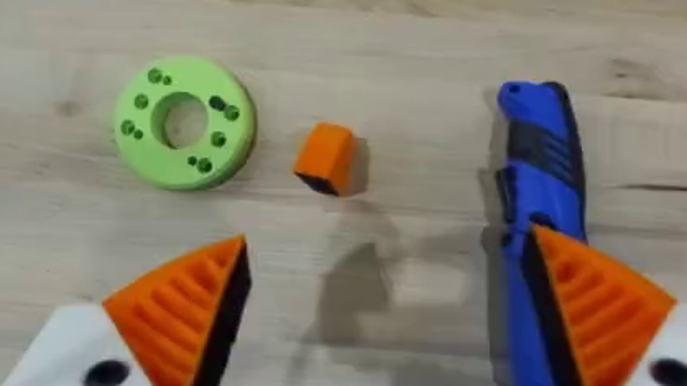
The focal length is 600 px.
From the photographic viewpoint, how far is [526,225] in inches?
13.98

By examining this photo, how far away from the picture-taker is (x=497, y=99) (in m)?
0.40

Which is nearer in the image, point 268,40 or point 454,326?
point 454,326

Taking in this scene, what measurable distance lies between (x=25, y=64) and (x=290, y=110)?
0.19 meters

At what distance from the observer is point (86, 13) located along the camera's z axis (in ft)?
1.43

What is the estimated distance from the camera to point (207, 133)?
39.6 centimetres

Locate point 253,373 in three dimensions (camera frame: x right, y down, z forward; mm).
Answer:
(-59, 120, 396)

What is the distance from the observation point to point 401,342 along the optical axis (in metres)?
0.39

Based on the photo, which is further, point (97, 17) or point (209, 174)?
point (97, 17)

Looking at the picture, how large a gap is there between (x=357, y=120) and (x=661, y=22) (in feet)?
0.71

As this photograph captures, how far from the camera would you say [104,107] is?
0.43 meters

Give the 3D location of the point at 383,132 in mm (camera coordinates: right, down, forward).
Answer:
(27, -41, 407)

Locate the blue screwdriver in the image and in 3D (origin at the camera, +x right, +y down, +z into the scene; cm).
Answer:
(543, 174), at (12.1, -1.1, 35.8)

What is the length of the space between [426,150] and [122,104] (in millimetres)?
203

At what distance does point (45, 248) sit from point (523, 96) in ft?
1.09

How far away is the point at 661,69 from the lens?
0.40 m

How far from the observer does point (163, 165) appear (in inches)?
15.63
